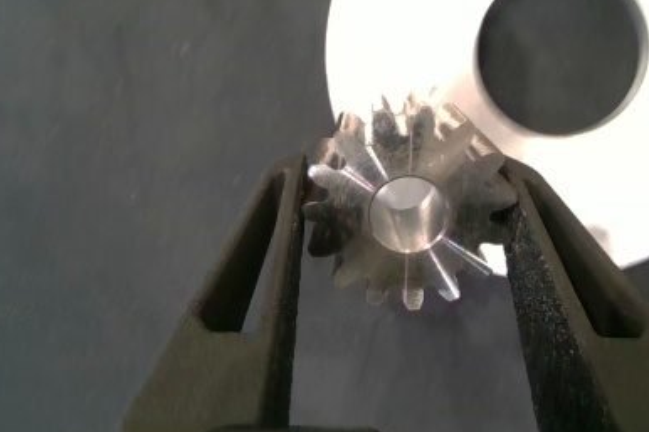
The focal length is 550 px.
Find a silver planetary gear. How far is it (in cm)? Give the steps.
Position in the image: (412, 182)
Opposite edges: (310, 170), (502, 234)
Apparent span = sqrt((502 - 310)^2 + (234 - 170)^2) = 202 px
Physical span: about 4.0 cm
Distance from the camera = focal length * physical span / apparent span = 550 * 4.0 / 202 = 10.9 cm
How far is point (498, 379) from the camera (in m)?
0.19
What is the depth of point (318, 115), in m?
0.17
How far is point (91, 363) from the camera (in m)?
0.20
